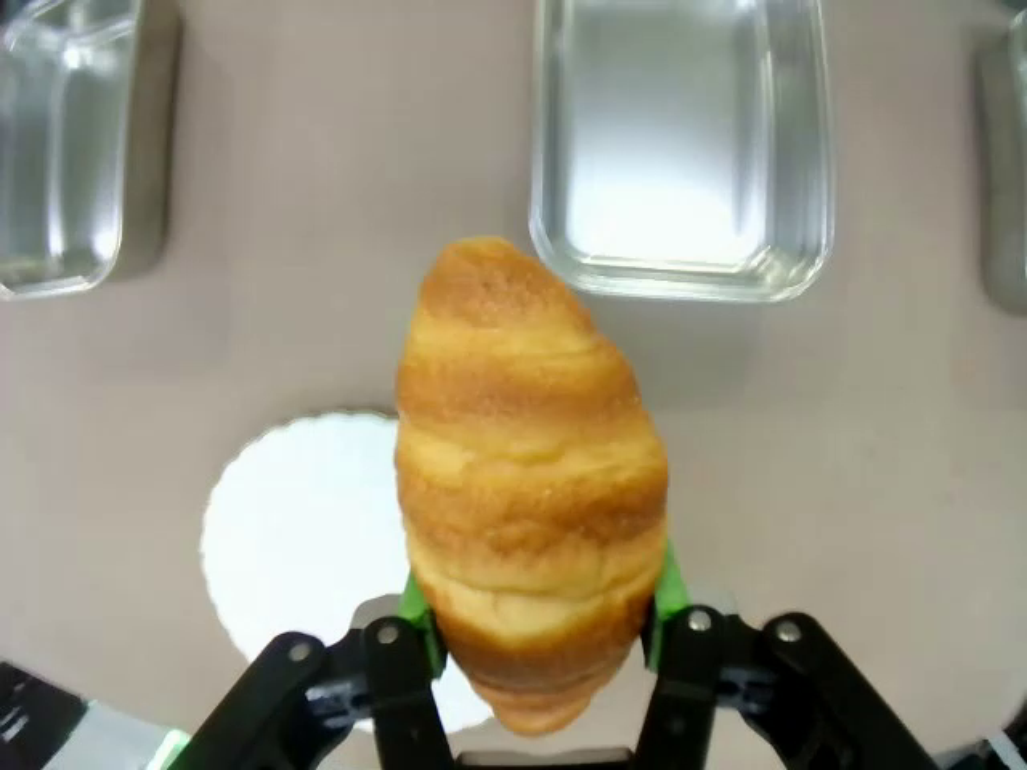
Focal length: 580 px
Looking at the bread, how wide is it?
=> ~5.1 cm
Find the depth of the bread.
=> ~9.9 cm
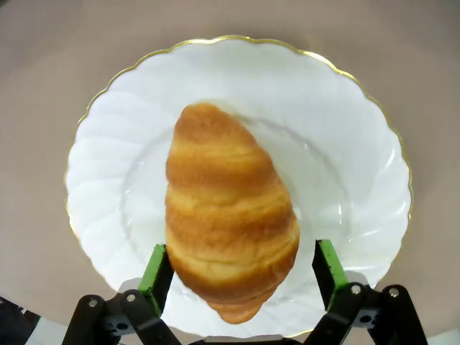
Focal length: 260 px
Find the depth of the plate.
=> ~12.3 cm
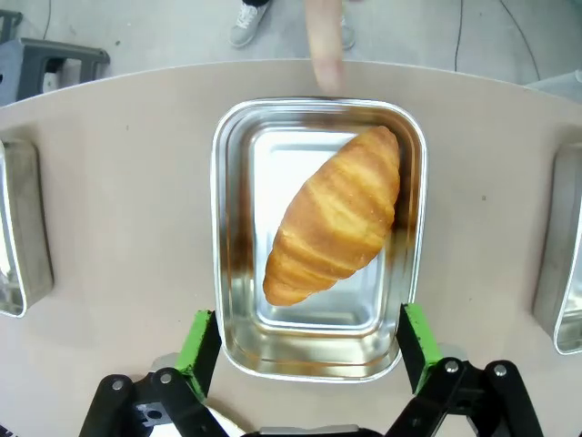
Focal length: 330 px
Find the depth of the bread.
=> ~19.9 cm
